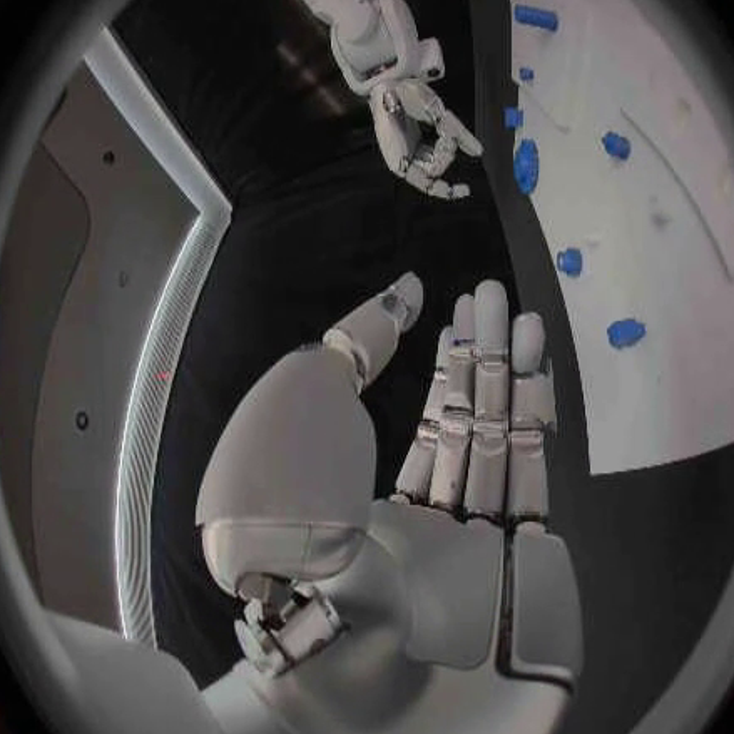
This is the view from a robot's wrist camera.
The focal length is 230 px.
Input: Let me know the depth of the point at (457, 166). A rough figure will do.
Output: Estimated at 0.82 m.
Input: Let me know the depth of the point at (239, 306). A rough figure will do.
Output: Estimated at 1.06 m.
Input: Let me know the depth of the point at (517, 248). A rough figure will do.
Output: Estimated at 0.34 m.
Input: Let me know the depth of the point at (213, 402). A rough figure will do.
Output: Estimated at 0.95 m.
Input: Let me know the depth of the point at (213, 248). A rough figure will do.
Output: Estimated at 1.41 m.
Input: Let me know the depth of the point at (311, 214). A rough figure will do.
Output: Estimated at 1.06 m.
